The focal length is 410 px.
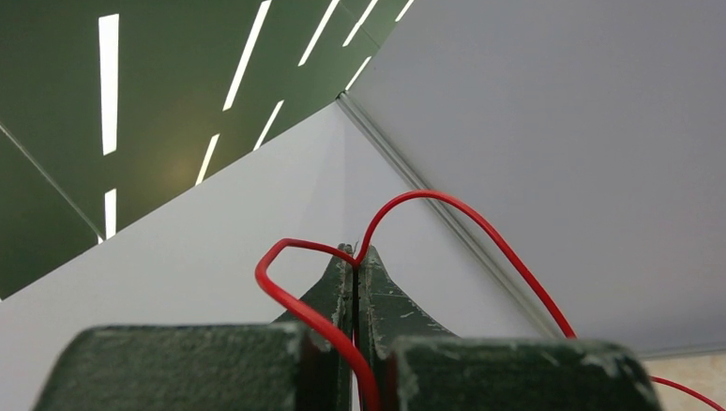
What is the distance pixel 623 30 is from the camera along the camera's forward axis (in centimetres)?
67.5

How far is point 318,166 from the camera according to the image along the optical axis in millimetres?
988

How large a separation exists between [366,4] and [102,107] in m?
2.26

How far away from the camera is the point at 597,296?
98.0 centimetres

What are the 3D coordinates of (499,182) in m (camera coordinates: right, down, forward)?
(0.326, -0.055, 0.973)

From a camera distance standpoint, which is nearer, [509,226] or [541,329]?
[509,226]

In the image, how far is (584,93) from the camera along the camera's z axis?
0.76 metres

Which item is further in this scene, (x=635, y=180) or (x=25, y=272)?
(x=25, y=272)

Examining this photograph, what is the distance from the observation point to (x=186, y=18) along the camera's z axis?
237.2 centimetres

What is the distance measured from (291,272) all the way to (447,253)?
17.56 inches

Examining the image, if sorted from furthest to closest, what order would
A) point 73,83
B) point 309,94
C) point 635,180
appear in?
1. point 309,94
2. point 73,83
3. point 635,180

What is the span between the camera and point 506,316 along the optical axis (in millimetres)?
1080

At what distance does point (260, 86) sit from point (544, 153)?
111.23 inches

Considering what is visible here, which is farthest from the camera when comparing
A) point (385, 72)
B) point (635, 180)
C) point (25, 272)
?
point (25, 272)

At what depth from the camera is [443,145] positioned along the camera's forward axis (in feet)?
3.33

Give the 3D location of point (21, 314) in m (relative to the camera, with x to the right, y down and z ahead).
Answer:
(-0.515, 0.164, 0.595)

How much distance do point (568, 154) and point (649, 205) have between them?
17.8 cm

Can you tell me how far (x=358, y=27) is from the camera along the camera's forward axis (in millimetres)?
3586

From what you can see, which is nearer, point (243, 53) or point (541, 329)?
point (541, 329)

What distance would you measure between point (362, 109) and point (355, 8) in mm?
2703

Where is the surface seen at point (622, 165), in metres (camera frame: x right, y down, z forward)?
(0.504, -0.078, 0.788)

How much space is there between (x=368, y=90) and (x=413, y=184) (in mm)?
276

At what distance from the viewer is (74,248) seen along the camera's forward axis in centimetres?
285.6
